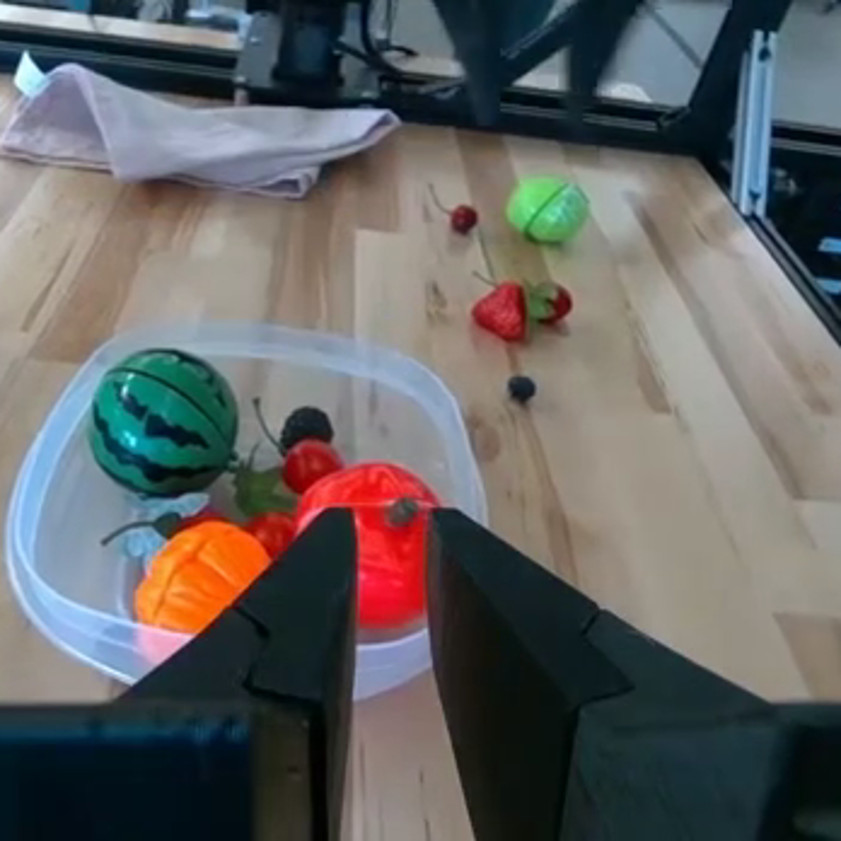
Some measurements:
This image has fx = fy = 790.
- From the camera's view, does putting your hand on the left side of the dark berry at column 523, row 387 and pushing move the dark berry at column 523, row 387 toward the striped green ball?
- no
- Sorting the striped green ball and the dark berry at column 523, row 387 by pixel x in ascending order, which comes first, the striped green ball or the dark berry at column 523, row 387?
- the striped green ball
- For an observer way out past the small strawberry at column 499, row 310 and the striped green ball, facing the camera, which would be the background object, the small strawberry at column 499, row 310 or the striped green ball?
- the striped green ball
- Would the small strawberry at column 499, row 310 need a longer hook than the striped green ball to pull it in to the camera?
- yes
